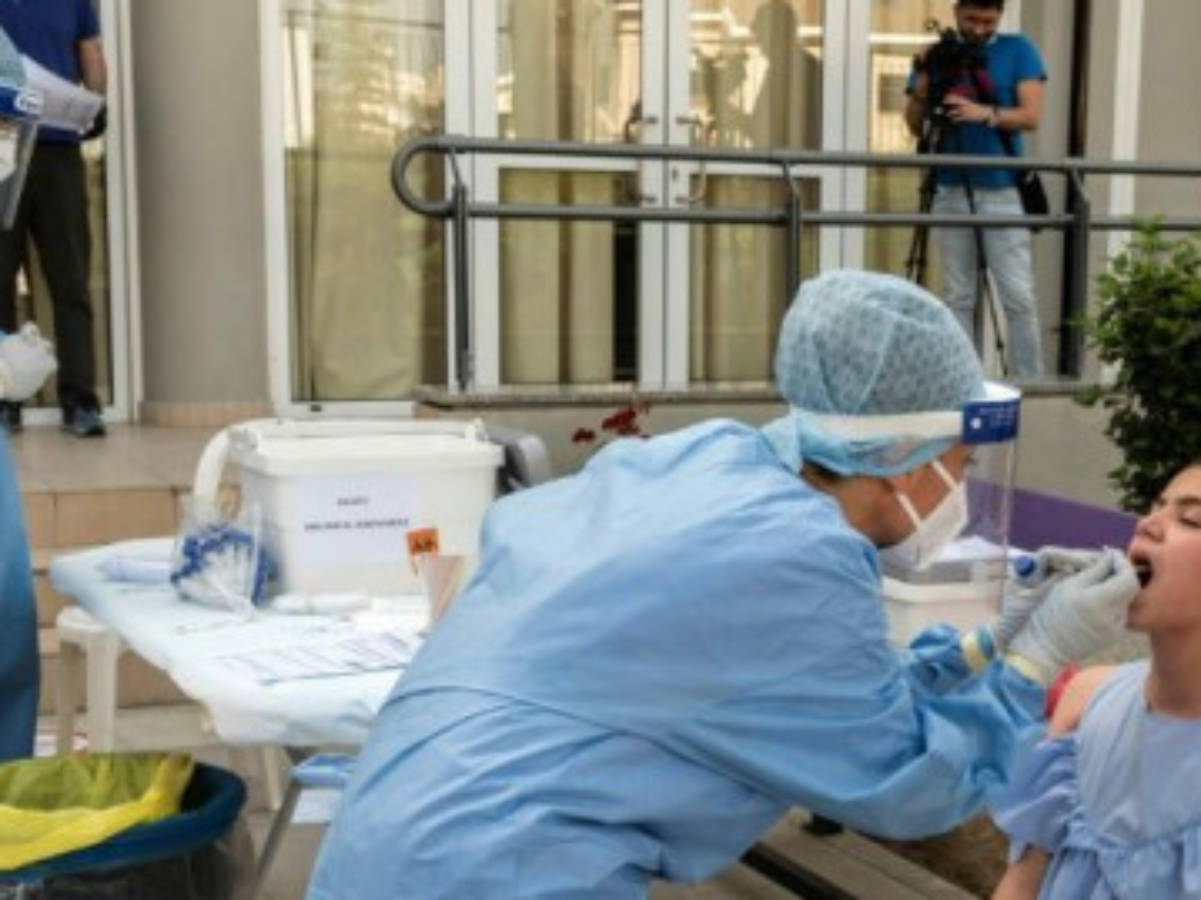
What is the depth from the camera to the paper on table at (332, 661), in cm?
351.4
